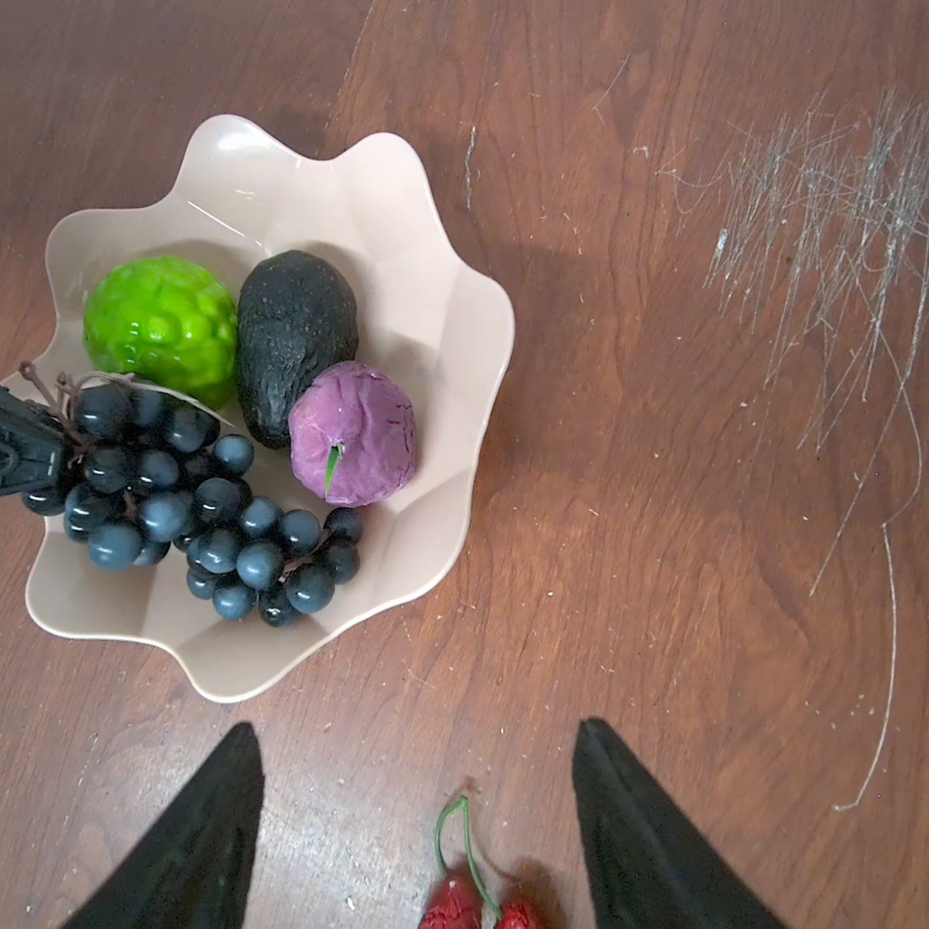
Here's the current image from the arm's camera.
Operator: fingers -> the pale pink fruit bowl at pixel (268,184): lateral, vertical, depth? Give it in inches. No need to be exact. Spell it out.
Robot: Three inches left, three inches up and ten inches forward.
